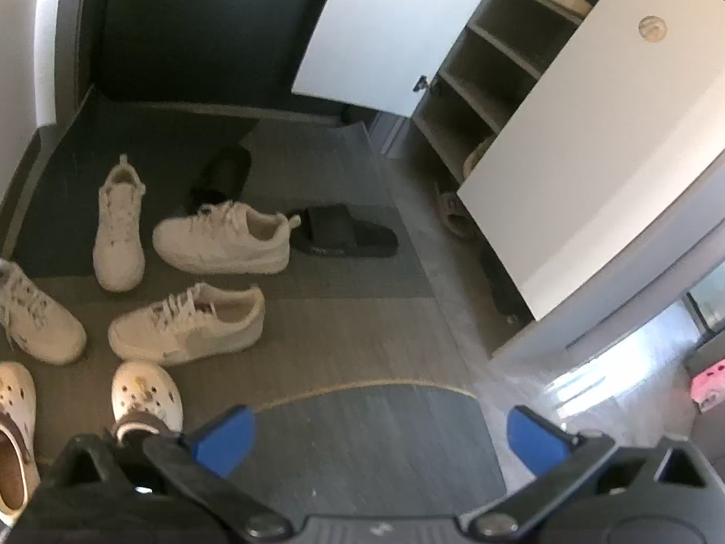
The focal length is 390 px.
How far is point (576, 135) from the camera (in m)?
0.64
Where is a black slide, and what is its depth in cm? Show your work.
Location: (329, 230)
Endpoints: (342, 204), (342, 257)
Size in pixels = 257 - 204 = 53 px
Physical size ~ 12.2 cm
Distance = focal length * physical size / size in pixels = 390 * 12.2 / 53 = 89.8 cm
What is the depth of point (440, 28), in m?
0.85
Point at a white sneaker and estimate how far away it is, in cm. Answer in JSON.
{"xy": [206, 321], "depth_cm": 56.8}
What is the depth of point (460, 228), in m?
1.14
